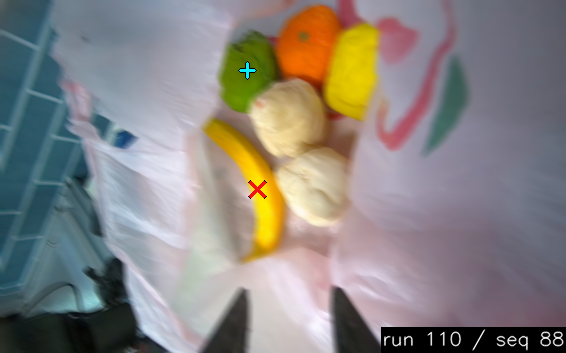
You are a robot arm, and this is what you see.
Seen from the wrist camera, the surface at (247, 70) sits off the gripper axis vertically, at 0.092 metres up.
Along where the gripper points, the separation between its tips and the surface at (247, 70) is 0.149 metres.
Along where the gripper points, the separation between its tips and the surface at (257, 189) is 0.120 metres.
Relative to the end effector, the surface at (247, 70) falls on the left.
